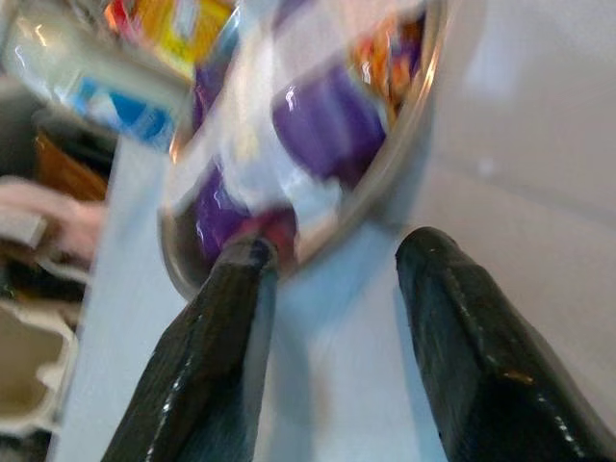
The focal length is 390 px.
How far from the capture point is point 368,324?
11.3 cm

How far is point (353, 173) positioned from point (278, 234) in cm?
4.2

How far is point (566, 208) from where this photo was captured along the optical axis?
0.281 ft

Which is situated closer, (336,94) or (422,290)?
(422,290)

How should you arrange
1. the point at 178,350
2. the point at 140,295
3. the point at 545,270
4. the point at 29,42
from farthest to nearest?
the point at 140,295 > the point at 29,42 > the point at 545,270 > the point at 178,350

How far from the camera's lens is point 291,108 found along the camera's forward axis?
115mm

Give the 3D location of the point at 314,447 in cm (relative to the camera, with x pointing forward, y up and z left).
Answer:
(11.5, -6.6, -0.3)

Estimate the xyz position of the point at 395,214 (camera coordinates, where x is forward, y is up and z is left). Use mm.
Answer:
(118, 4, -27)

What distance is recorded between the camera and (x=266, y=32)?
0.463 ft

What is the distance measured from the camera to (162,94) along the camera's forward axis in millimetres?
242

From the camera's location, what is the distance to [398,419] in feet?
0.31

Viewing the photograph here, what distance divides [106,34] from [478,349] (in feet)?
0.85

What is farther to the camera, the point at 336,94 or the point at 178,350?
the point at 336,94

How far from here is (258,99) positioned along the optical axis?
12.9 cm

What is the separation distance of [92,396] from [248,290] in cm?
29.4

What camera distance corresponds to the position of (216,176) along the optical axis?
0.15m

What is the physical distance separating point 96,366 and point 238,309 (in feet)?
0.99

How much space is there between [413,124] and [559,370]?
66 millimetres

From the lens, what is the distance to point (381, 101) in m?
0.10

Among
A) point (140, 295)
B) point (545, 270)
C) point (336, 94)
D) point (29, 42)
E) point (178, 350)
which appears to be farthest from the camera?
point (140, 295)

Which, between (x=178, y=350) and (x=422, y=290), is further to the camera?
(x=422, y=290)

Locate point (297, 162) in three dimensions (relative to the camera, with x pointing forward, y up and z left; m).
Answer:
(0.116, 0.020, 0.002)

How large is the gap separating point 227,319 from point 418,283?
0.152ft
